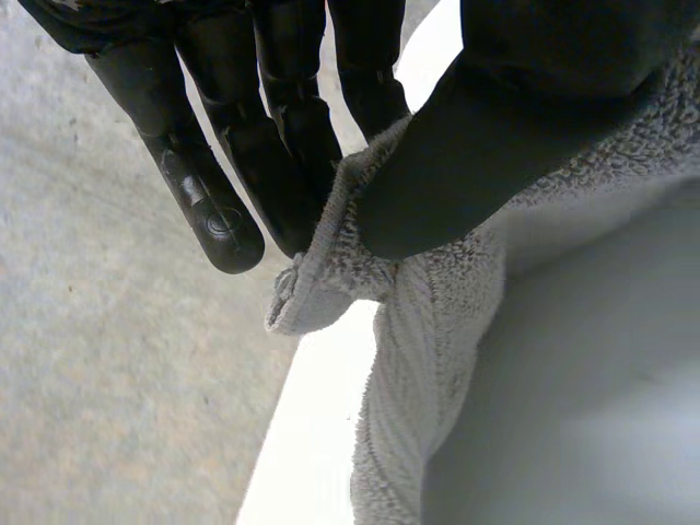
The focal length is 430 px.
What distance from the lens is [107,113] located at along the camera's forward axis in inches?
24.41

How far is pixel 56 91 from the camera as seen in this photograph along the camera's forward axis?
59.4 centimetres

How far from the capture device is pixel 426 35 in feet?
2.808

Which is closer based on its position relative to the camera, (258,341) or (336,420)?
(336,420)

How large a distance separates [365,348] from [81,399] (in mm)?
358

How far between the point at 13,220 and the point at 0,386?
20.3 cm

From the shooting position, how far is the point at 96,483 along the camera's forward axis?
51.4 centimetres

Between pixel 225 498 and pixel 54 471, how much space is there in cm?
20.9

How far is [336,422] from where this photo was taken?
1.609ft

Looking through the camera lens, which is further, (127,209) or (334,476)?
(127,209)

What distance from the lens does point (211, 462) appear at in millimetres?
580

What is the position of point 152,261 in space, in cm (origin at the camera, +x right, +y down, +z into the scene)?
(-28.0, -0.6, 60.4)

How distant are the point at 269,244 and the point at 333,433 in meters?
0.326

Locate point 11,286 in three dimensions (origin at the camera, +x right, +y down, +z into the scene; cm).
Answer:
(-41.5, 2.4, 51.9)

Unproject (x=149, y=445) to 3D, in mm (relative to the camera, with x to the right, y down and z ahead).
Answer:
(-260, 232, 549)

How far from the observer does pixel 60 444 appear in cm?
50.7

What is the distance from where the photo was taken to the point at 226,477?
1.919 feet

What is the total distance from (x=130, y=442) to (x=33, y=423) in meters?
0.109

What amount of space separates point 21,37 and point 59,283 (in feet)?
1.150

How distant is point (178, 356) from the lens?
592 millimetres
